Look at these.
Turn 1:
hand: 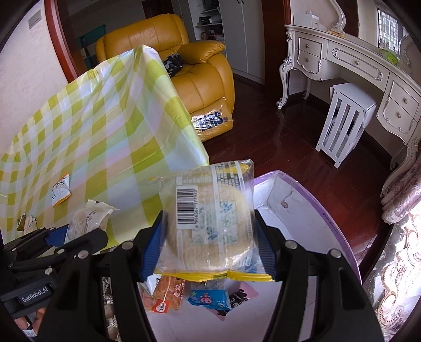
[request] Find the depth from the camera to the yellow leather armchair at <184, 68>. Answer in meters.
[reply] 1.003 m
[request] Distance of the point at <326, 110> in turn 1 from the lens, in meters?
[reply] 1.220 m
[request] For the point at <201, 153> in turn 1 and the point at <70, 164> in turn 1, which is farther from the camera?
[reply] the point at <70, 164> in turn 1
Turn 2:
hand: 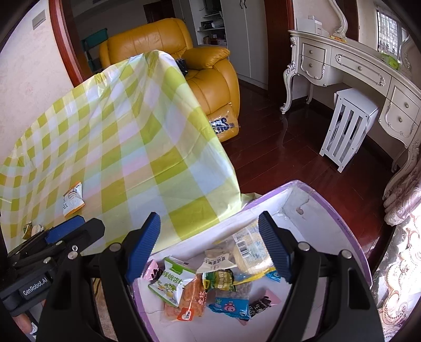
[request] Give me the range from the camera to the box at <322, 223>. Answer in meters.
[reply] 0.222 m
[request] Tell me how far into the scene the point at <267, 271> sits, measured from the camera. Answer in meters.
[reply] 0.214 m
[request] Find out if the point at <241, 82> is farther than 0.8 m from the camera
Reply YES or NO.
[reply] YES
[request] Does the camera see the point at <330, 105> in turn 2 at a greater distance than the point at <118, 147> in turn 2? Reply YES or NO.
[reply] YES
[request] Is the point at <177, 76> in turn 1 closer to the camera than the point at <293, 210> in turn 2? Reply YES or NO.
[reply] NO
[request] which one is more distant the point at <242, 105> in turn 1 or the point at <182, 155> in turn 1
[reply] the point at <242, 105> in turn 1
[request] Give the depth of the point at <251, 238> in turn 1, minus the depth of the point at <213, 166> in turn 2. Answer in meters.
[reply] -0.137 m
